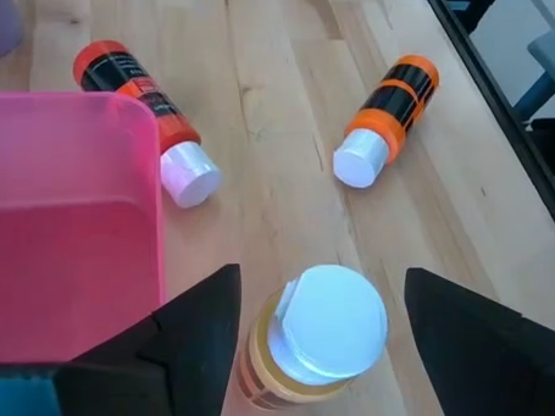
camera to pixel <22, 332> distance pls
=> 0.167 m
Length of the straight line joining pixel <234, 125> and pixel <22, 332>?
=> 0.150 m
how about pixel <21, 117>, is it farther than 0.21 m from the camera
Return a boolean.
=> False
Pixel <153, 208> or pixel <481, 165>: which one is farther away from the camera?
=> Pixel <481, 165>
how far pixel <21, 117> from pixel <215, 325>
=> 0.129 m
